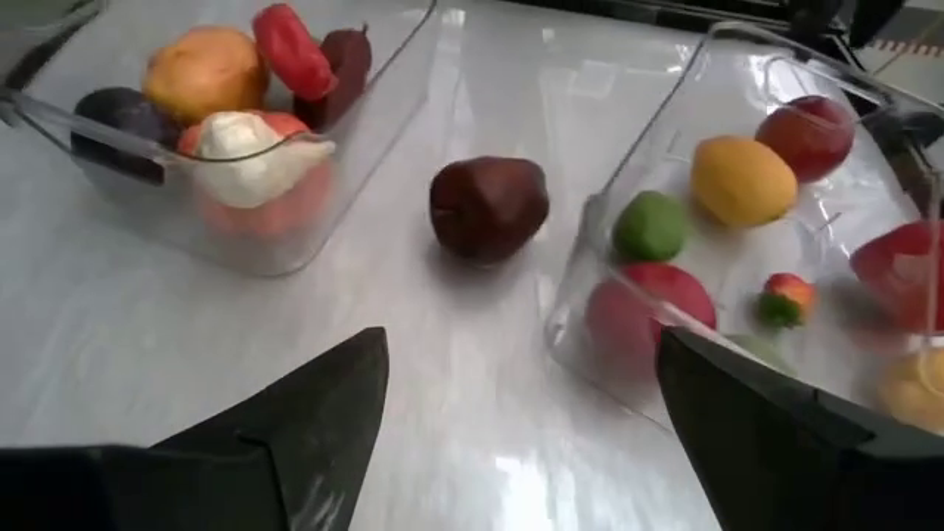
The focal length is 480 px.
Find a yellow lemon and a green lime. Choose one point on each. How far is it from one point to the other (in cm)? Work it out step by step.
Yellow lemon: at (742, 176), depth ≈ 32.5 cm
Green lime: at (651, 227), depth ≈ 28.1 cm
Difference across the image ≈ 8.8 cm
Depth difference = 32.5 - 28.1 = 4.4 cm
Distance = sqrt(difference across the image^2 + depth difference^2) = sqrt(8.8^2 + 4.4^2) = 9.8 cm
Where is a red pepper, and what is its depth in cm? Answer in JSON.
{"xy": [289, 50], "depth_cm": 29.8}
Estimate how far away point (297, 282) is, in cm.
28.4
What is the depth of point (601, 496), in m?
0.244
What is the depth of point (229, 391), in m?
0.244
